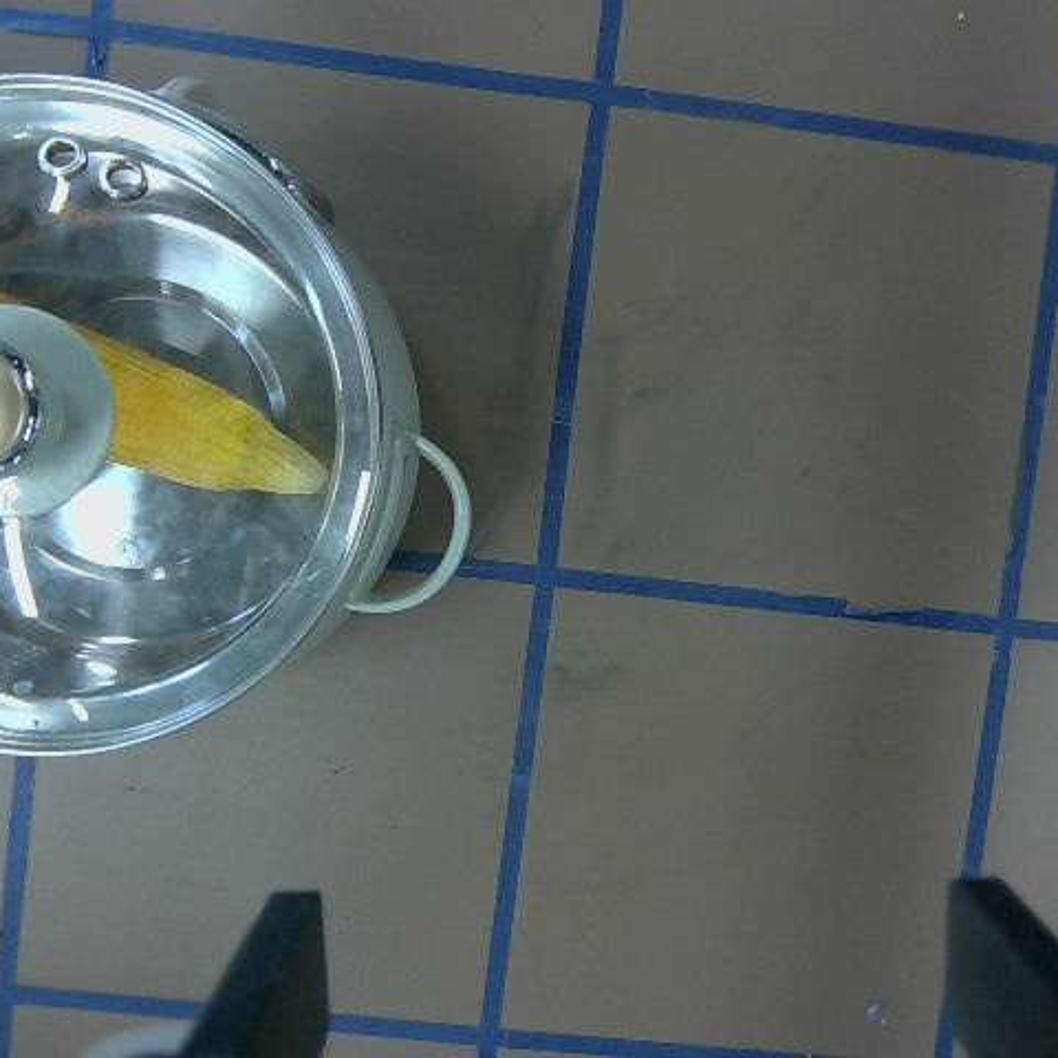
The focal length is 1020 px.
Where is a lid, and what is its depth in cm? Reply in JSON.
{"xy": [175, 598], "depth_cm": 42.6}
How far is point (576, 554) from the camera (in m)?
0.51
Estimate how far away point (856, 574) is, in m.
0.52
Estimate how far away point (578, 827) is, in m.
0.52
